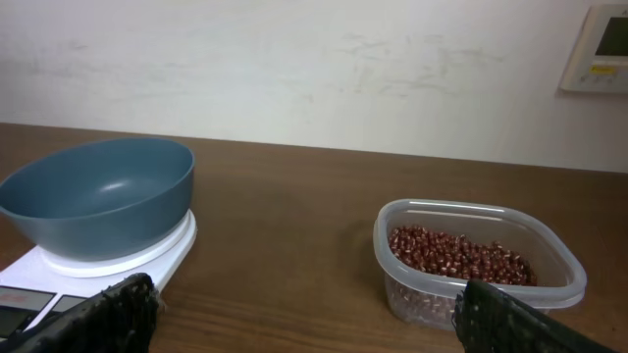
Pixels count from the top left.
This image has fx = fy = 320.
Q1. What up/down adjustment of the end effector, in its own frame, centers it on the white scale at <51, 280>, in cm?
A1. It's 13.9 centimetres down in the gripper's frame.

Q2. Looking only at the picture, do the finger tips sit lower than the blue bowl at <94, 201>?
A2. Yes.

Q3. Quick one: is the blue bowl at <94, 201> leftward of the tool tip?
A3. yes

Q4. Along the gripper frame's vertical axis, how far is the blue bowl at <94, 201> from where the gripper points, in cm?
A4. Move the gripper 10.9 centimetres down.

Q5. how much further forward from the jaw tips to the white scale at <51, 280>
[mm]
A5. The white scale at <51, 280> is 152 millimetres ahead.

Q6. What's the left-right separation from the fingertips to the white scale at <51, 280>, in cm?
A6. 24.2 centimetres to the left, more or less.

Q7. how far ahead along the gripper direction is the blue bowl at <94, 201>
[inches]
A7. Approx. 9.8 inches.

